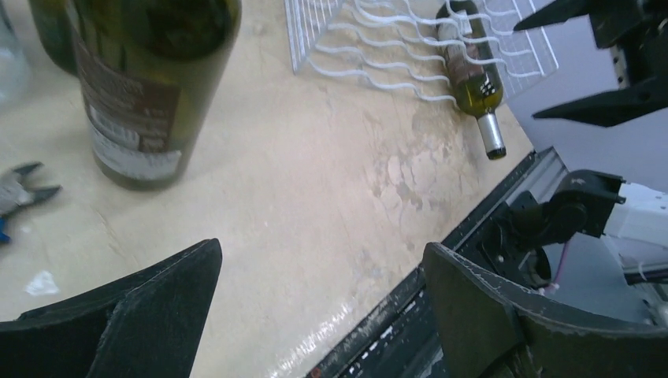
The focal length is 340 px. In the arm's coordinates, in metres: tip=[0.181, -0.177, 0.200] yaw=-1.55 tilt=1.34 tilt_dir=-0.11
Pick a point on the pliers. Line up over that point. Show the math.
Pliers: pixel (20, 197)
Spot straight below the gripper: (224, 302)
Error right in the image ≈ -0.155 m
Error up in the image ≈ 0.055 m
Image right, in the arm's axes = (cos(yaw), sin(yaw)) = (cos(-1.55), sin(-1.55)) = (0.021, -1.000)
Image up, in the arm's axes = (-sin(yaw), cos(yaw)) = (1.000, 0.021)
Move = error right × image right + error up × image up = -0.155 × (0.021, -1.000) + 0.055 × (1.000, 0.021) = (0.052, 0.156) m
Goal = tip + move = (0.181, -0.177) + (0.052, 0.156) = (0.233, -0.021) m
Length of the move = √(0.052² + 0.156²) = 0.164 m
Lined up before moving (within 0.02 m)? 0.164 ≥ 0.02, so no
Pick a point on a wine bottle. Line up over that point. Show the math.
Wine bottle: pixel (154, 45)
Spot straight below the gripper: (224, 302)
Error right in the image ≈ -0.084 m
Error up in the image ≈ 0.078 m
Image right, in the arm's axes = (cos(yaw), sin(yaw)) = (cos(-1.55), sin(-1.55)) = (0.021, -1.000)
Image up, in the arm's axes = (-sin(yaw), cos(yaw)) = (1.000, 0.021)
Move = error right × image right + error up × image up = -0.084 × (0.021, -1.000) + 0.078 × (1.000, 0.021) = (0.076, 0.086) m
Goal = tip + move = (0.181, -0.177) + (0.076, 0.086) = (0.257, -0.091) m
Length of the move = √(0.076² + 0.086²) = 0.115 m
Lined up before moving (within 0.02 m)? 0.115 ≥ 0.02, so no
